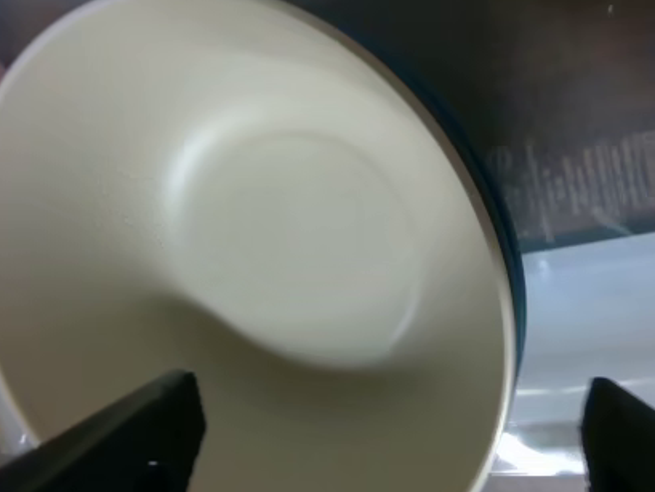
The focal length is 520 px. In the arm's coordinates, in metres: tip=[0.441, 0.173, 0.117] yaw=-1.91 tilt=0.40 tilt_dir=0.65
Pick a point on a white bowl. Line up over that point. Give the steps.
White bowl: pixel (226, 229)
Going straight down, the gripper lands at: (472, 279)
Offset right in the image ≈ -0.102 m
Offset up in the image ≈ 0.007 m
Image right, in the arm's axes = (cos(yaw), sin(yaw)) = (cos(-1.91), sin(-1.91)) = (-0.333, -0.943)
Image up, in the arm's axes = (-sin(yaw), cos(yaw)) = (0.943, -0.333)
Move = offset right × image right + offset up × image up = -0.102 × (-0.333, -0.943) + 0.007 × (0.943, -0.333) = (0.041, 0.094) m
Goal = tip + move = (0.441, 0.173) + (0.041, 0.094) = (0.482, 0.267) m
Length of the move = √(0.041² + 0.094²) = 0.103 m
Lined up before the move (within 0.02 m)? 0.103 ≥ 0.02, so no
